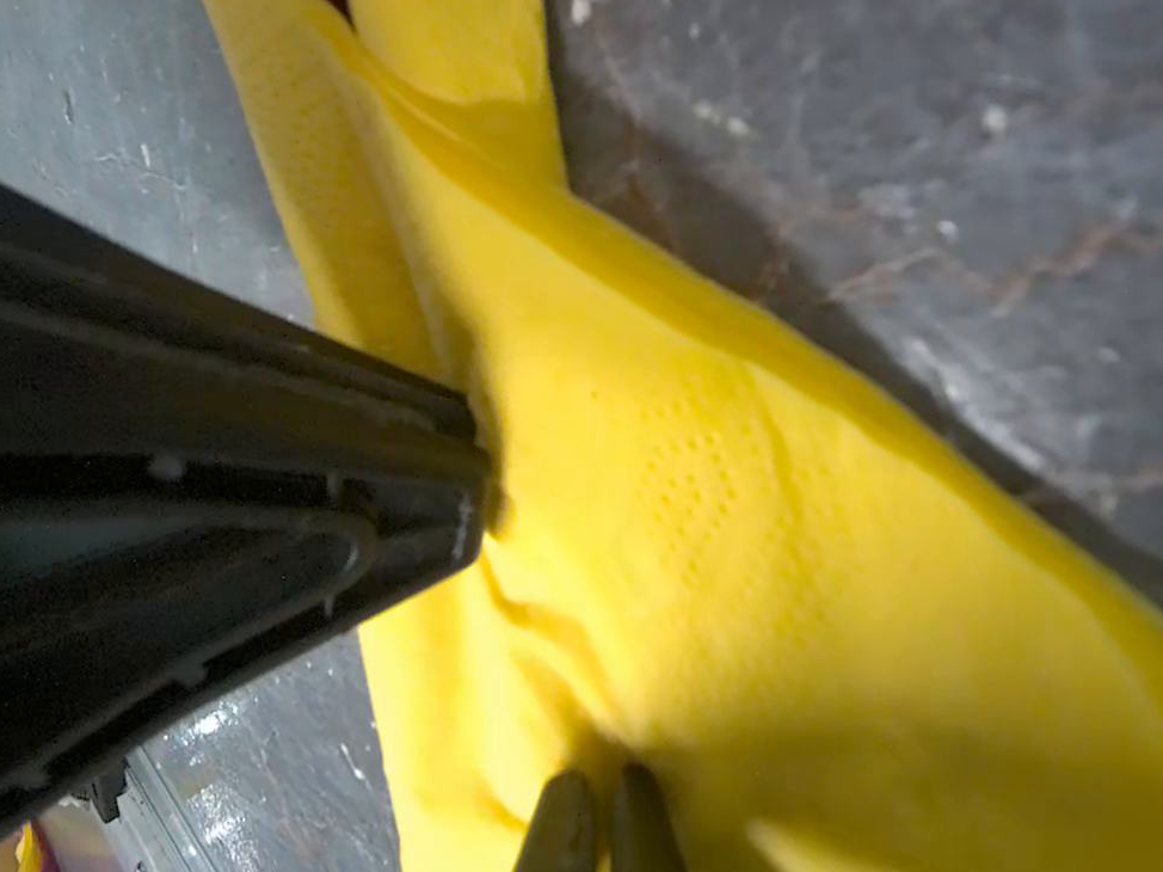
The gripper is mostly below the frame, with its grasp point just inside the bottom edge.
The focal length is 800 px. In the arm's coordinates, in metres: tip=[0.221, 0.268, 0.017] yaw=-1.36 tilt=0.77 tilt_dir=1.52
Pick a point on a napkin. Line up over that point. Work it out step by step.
Napkin: at (843, 556)
Where the gripper would land: (638, 788)
Error right in the picture ≈ 0.027 m
Error up in the picture ≈ 0.043 m
Picture right, in the arm's axes = (cos(yaw), sin(yaw)) = (cos(-1.36), sin(-1.36)) = (0.209, -0.978)
Picture up, in the arm's axes = (-sin(yaw), cos(yaw)) = (0.978, 0.209)
Move = error right × picture right + error up × picture up = 0.027 × (0.209, -0.978) + 0.043 × (0.978, 0.209) = (0.048, -0.017) m
Goal = tip + move = (0.221, 0.268) + (0.048, -0.017) = (0.269, 0.251) m
Distance to move = √(0.048² + (-0.017)²) = 0.051 m
Lined up already (within 0.02 m)? 0.051 ≥ 0.02, so no
